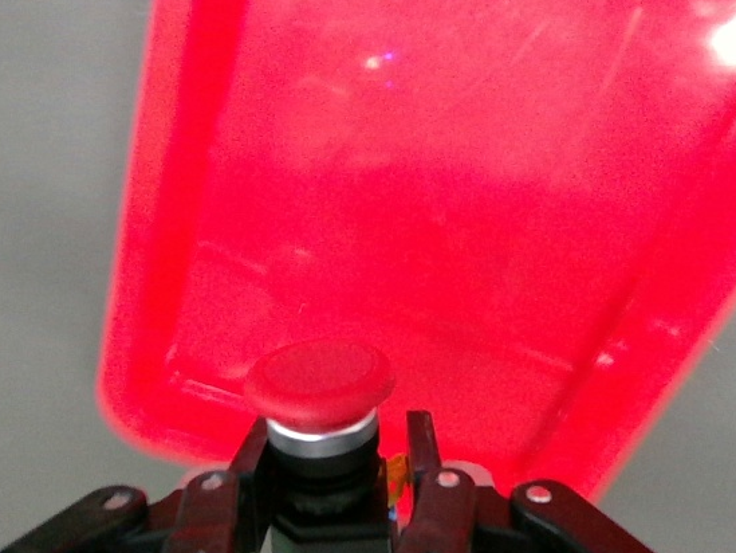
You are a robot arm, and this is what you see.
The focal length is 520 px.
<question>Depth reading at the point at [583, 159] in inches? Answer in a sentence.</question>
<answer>In this image, the depth of the point at [583, 159] is roughly 9.1 inches.</answer>
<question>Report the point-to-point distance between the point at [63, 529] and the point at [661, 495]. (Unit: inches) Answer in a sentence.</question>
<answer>The 3D distance between the point at [63, 529] and the point at [661, 495] comes to 13.0 inches.</answer>
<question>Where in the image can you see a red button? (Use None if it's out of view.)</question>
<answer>[321, 389]</answer>
